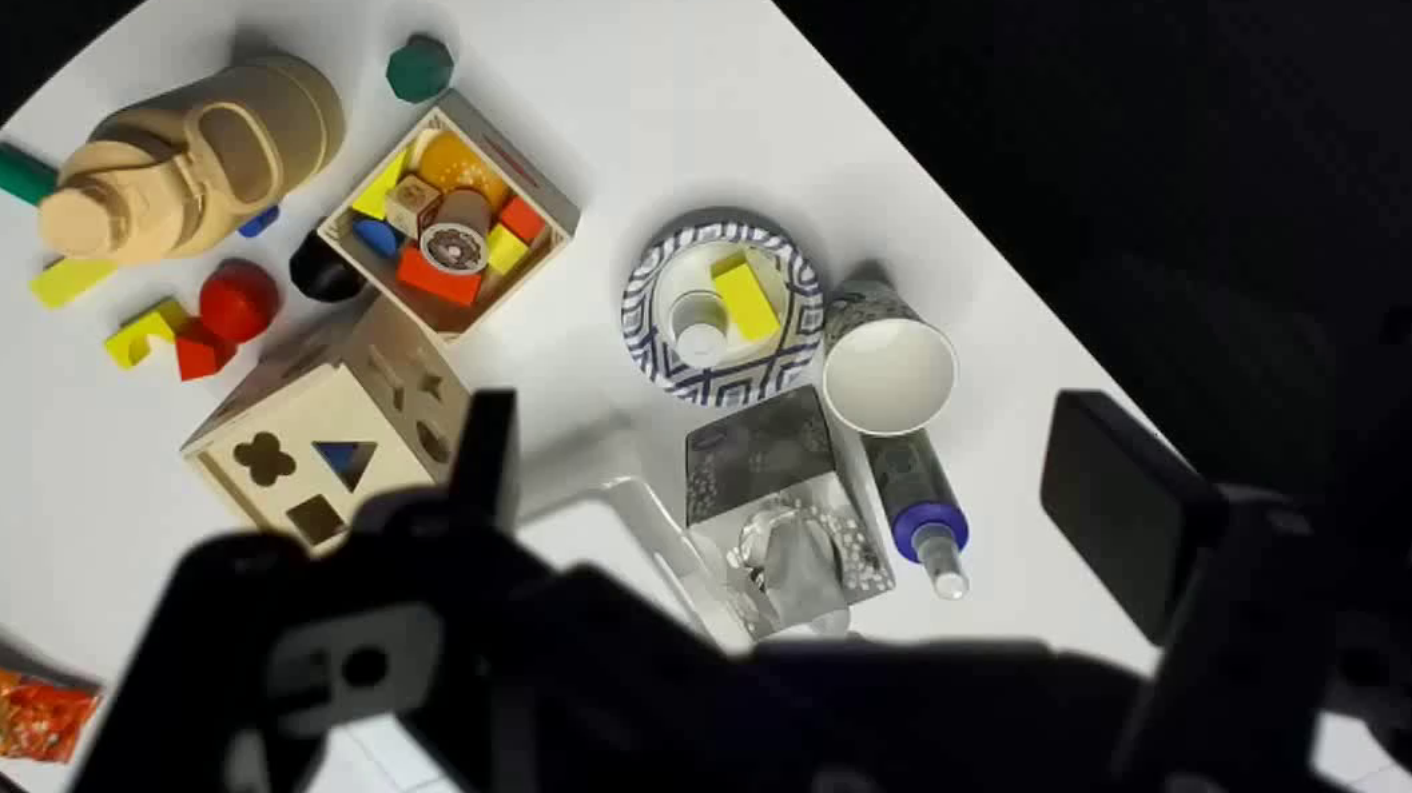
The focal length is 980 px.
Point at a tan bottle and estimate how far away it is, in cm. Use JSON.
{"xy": [193, 156], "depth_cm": 53.0}
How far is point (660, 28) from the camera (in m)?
0.69
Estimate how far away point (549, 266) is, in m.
0.77
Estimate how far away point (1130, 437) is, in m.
0.14
